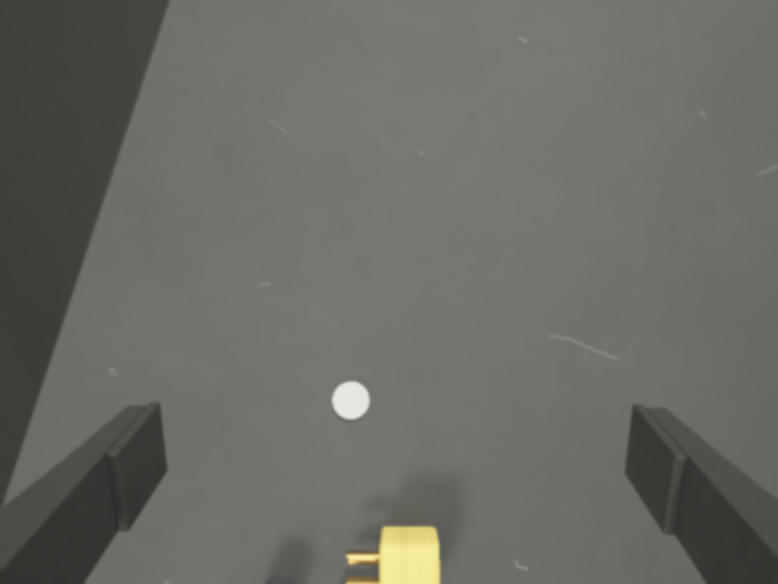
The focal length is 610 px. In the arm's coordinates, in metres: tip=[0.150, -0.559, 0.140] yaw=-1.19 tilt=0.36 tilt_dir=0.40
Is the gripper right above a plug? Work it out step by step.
Plug: pixel (401, 556)
Going straight down, the gripper lands at: (399, 372)
Gap right in the image ≈ 0.001 m
Gap up in the image ≈ -0.082 m
Image right, in the arm's axes = (cos(yaw), sin(yaw)) = (cos(-1.19), sin(-1.19)) = (0.372, -0.928)
Image up, in the arm's axes = (-sin(yaw), cos(yaw)) = (0.928, 0.372)
Move = gap right · image right + gap up · image up = 0.001 · (0.372, -0.928) + (-0.082) · (0.928, 0.372) = (-0.076, -0.031) m
Target = tip + move = (0.150, -0.559) + (-0.076, -0.031) = (0.074, -0.590) m
Length of the move = √((-0.076)² + (-0.031)²) = 0.082 m
Lined up (within 0.02 m)? 0.082 ≥ 0.02, so no
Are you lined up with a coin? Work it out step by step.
Coin: pixel (350, 400)
Going straight down, the gripper lands at: (399, 372)
Gap right in the image ≈ -0.025 m
Gap up in the image ≈ -0.015 m
Image right, in the arm's axes = (cos(yaw), sin(yaw)) = (cos(-1.19), sin(-1.19)) = (0.372, -0.928)
Image up, in the arm's axes = (-sin(yaw), cos(yaw)) = (0.928, 0.372)
Move = gap right · image right + gap up · image up = -0.025 · (0.372, -0.928) + (-0.015) · (0.928, 0.372) = (-0.023, 0.018) m
Target = tip + move = (0.150, -0.559) + (-0.023, 0.018) = (0.127, -0.541) m
Length of the move = √((-0.023)² + 0.018²) = 0.029 m
Lined up (within 0.02 m)? 0.029 ≥ 0.02, so no
